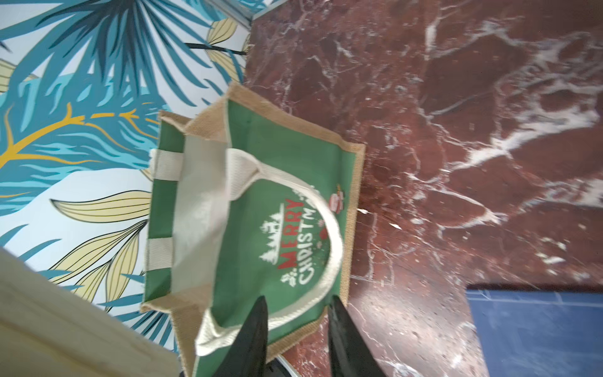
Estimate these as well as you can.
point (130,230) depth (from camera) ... 52 centimetres
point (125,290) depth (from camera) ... 54 centimetres
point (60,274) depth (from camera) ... 45 centimetres
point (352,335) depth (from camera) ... 7 centimetres
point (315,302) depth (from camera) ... 22 centimetres
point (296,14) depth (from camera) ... 47 centimetres
